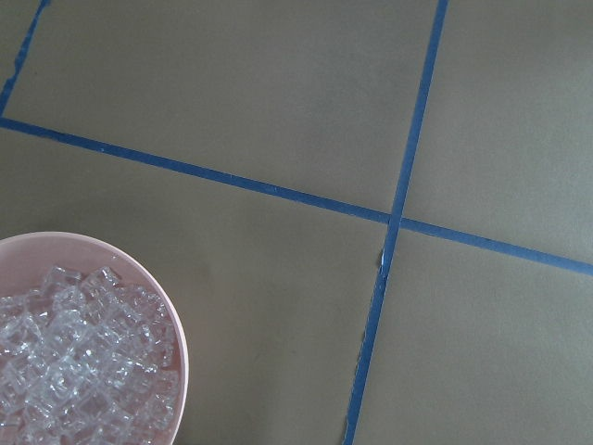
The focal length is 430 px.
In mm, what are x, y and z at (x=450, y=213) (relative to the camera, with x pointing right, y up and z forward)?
(146, 7, 410)

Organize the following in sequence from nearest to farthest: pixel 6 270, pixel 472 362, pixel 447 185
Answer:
pixel 6 270, pixel 472 362, pixel 447 185

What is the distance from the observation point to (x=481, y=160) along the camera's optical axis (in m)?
0.421

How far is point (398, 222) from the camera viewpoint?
0.407m

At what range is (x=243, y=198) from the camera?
0.409 m

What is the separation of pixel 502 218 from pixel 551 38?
206 millimetres

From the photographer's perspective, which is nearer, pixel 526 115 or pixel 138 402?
pixel 138 402

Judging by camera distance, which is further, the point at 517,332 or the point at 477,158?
the point at 477,158

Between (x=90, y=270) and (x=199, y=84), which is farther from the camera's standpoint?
(x=199, y=84)

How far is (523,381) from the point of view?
0.382m

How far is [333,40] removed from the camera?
44.4 cm

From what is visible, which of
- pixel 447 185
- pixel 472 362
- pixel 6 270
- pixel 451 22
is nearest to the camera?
pixel 6 270

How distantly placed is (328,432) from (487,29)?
42.9 cm

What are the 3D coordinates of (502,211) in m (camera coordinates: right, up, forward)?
(0.197, 0.009, 0.411)

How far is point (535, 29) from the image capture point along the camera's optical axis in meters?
0.451

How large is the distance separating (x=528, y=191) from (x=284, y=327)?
26.8 centimetres

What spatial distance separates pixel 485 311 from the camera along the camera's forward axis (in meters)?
0.393

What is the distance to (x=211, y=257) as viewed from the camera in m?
0.398

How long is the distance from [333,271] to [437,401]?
0.146 metres

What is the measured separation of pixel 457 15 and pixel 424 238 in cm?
24.4

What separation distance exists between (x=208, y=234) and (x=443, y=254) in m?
0.221

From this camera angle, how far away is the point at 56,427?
0.328 m

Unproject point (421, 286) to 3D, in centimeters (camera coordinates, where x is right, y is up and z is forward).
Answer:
(11.4, -6.0, 39.6)
